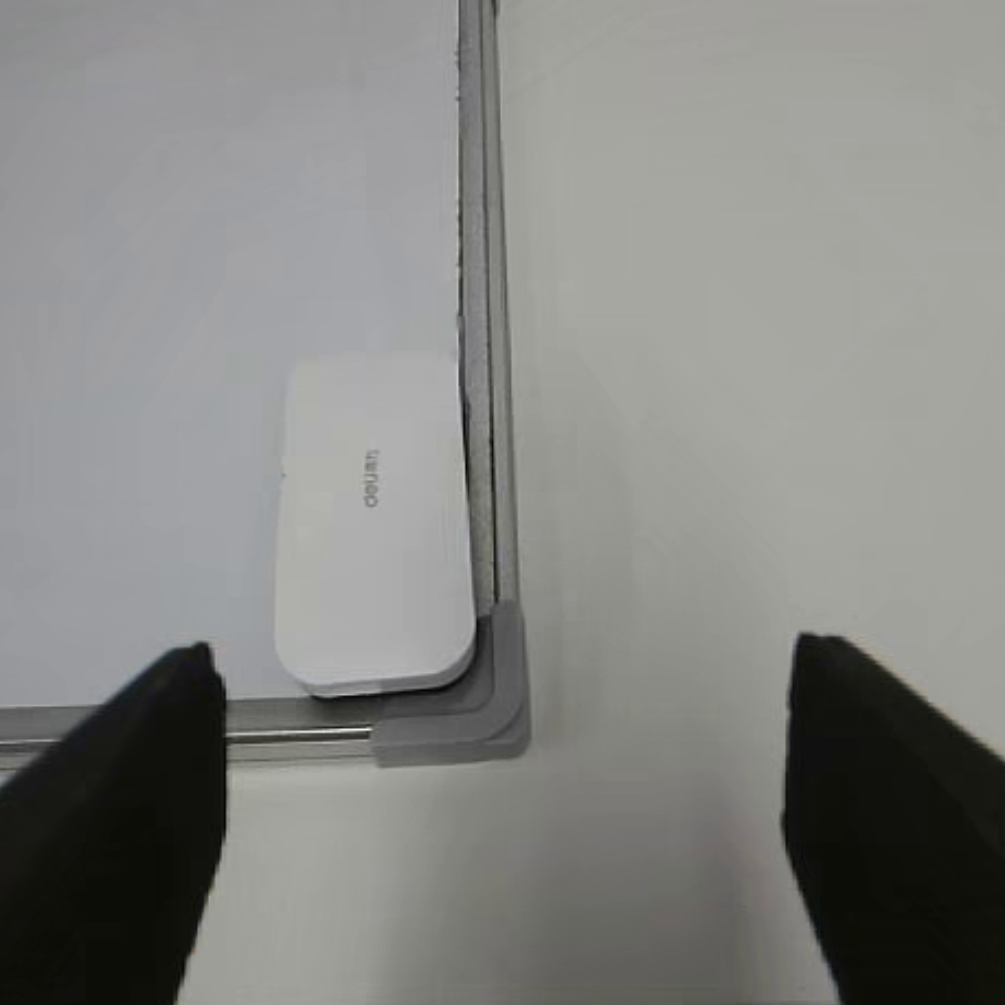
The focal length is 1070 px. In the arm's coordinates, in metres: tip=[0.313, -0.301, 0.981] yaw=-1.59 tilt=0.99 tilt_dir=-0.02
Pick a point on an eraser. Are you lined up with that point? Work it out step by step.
Eraser: pixel (374, 527)
Where the gripper would land if lowered vertically: (498, 960)
Offset right in the image ~ -0.034 m
Offset up in the image ~ 0.112 m
Image right, in the arm's axes = (cos(yaw), sin(yaw)) = (cos(-1.59), sin(-1.59)) = (-0.019, -1.000)
Image up, in the arm's axes = (-sin(yaw), cos(yaw)) = (1.000, -0.019)
Move = offset right * image right + offset up * image up = -0.034 * (-0.019, -1.000) + 0.112 * (1.000, -0.019) = (0.113, 0.032) m
New position = tip + move = (0.313, -0.301) + (0.113, 0.032) = (0.426, -0.269) m
Length of the move = sqrt(0.113**2 + 0.032**2) = 0.117 m
Lined up (within 0.02 m)? 0.117 >= 0.02, so no
